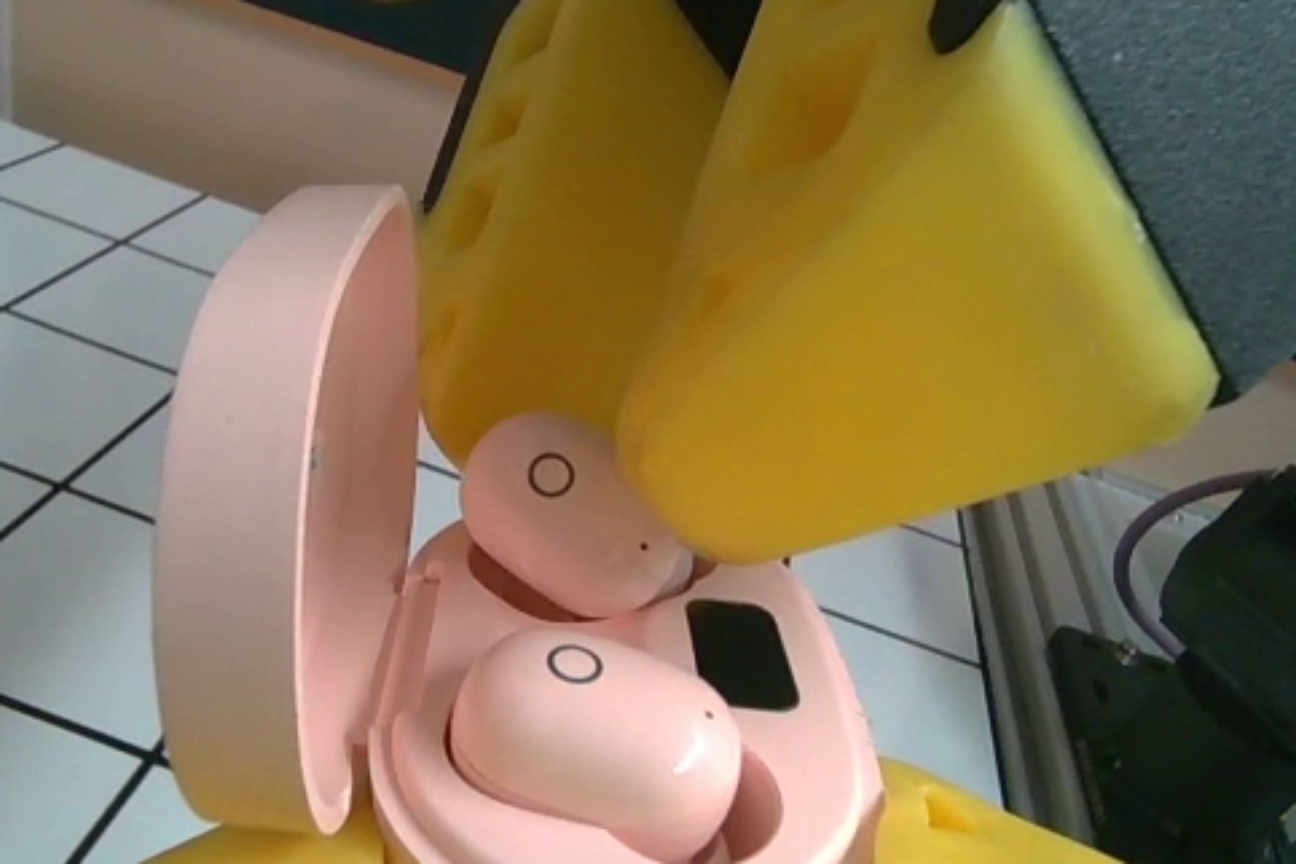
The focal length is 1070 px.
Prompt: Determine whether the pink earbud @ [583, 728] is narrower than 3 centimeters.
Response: Yes

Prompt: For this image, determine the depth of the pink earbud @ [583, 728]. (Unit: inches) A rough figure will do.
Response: The camera is separated from the pink earbud @ [583, 728] by 3 inches.

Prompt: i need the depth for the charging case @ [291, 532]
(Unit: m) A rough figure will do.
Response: In this image, the depth of the charging case @ [291, 532] is roughly 0.06 meters.

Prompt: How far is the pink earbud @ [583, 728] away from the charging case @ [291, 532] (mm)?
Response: Straight-line distance, the pink earbud @ [583, 728] to the charging case @ [291, 532]: 25 millimeters.

